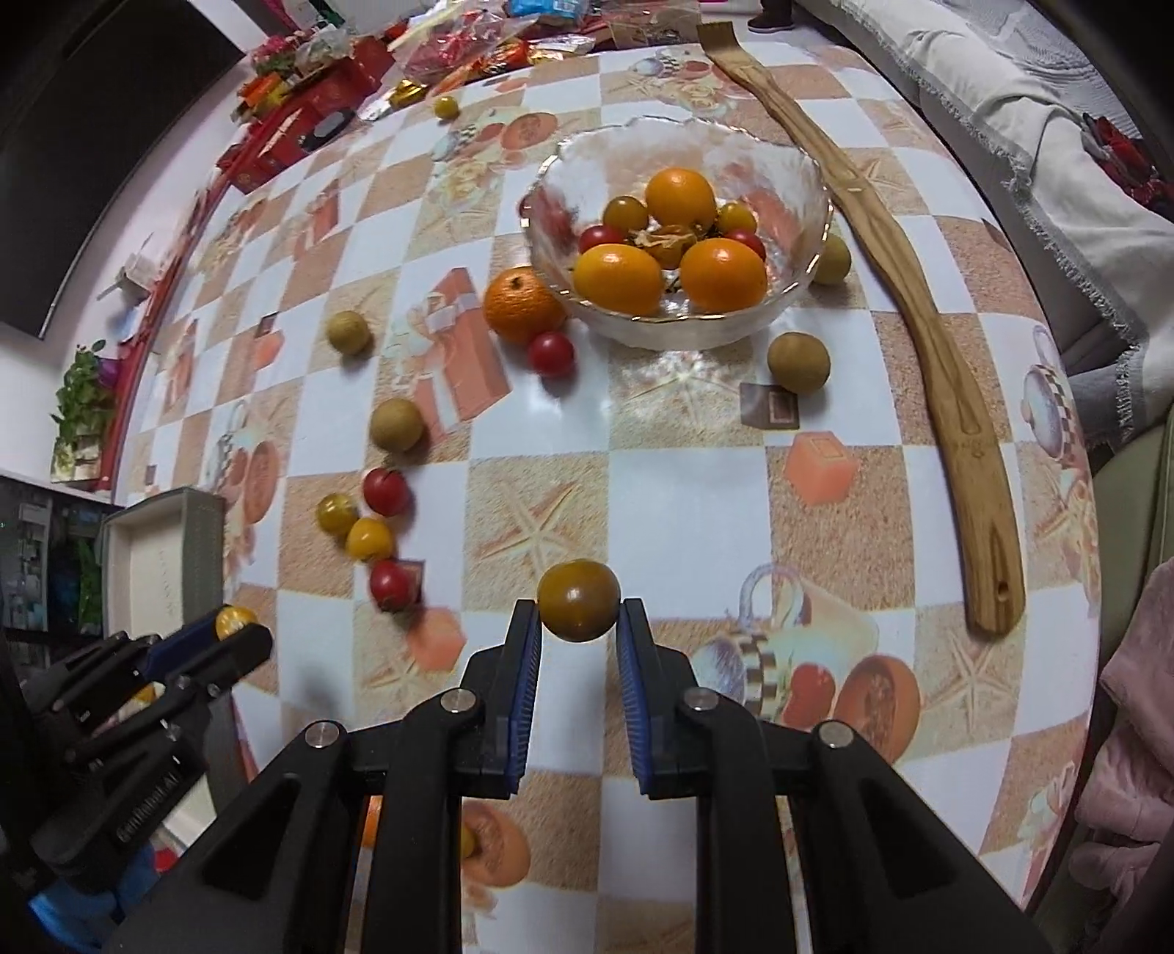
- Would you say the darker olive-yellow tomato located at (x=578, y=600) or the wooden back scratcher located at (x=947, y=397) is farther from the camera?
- That would be the wooden back scratcher.
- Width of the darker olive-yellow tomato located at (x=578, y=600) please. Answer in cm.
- I'd put it at 2.1 cm.
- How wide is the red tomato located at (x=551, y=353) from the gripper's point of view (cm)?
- 2.0 cm, roughly.
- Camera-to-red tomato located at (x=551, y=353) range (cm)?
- Looks like 17.8 cm.
